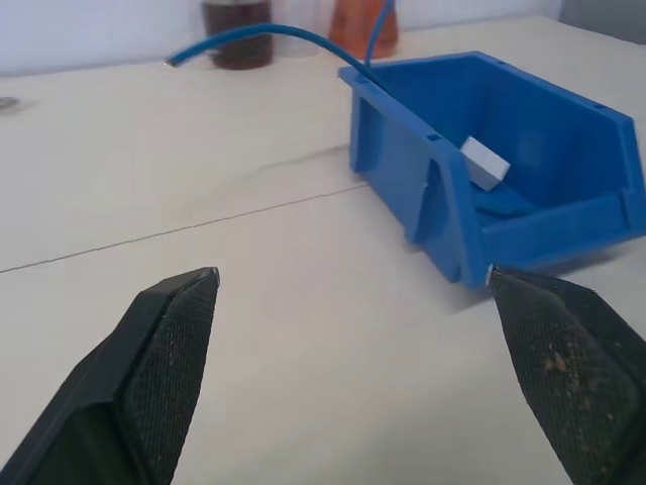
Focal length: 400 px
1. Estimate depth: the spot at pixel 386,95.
Around 25.0 centimeters.
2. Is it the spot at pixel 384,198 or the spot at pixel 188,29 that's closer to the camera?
The spot at pixel 384,198.
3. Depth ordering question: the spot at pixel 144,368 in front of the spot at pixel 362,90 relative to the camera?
Yes.
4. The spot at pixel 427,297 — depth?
Around 23.4 centimeters.
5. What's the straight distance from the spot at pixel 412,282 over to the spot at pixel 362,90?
Around 12.8 centimeters.
